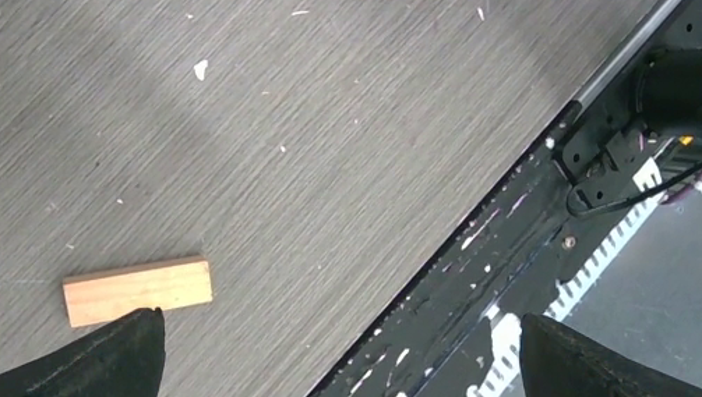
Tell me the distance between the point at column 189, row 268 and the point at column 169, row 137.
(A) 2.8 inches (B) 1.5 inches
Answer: A
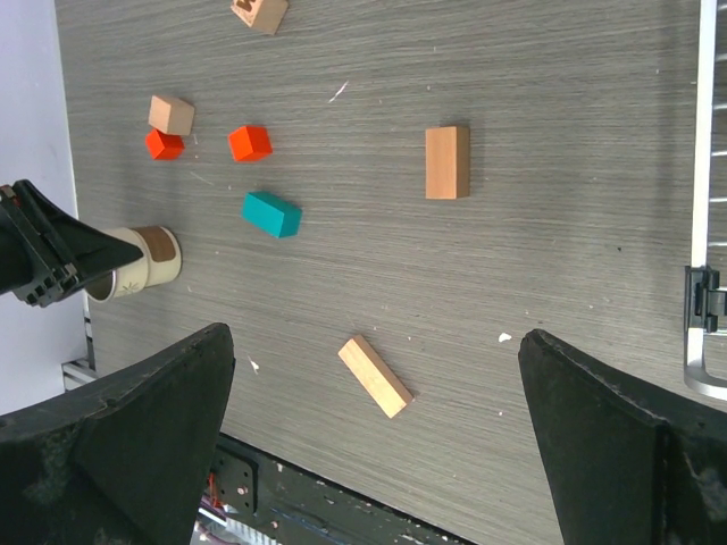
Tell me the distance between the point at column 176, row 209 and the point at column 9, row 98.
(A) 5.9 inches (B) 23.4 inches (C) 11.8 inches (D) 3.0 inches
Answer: C
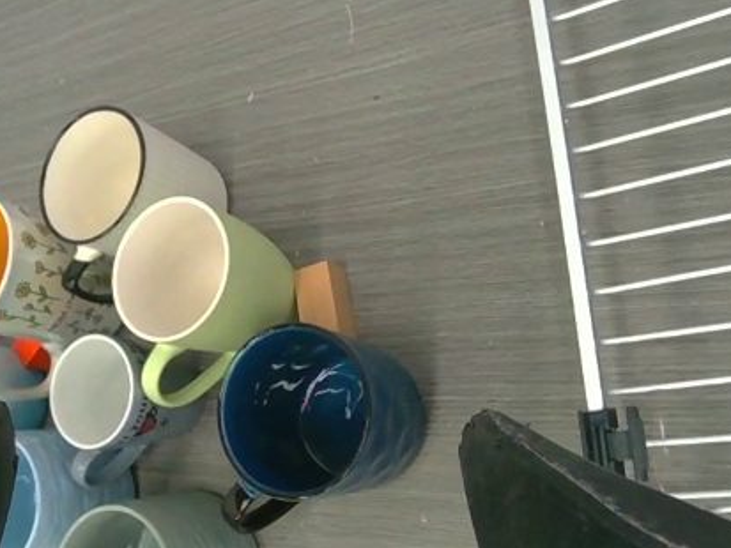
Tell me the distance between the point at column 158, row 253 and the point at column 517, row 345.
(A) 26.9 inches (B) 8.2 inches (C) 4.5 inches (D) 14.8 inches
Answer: B
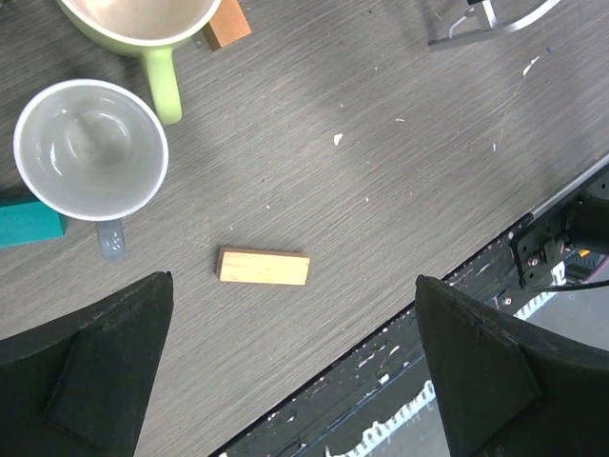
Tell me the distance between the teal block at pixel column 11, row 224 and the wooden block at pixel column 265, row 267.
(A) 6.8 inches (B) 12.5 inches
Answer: A
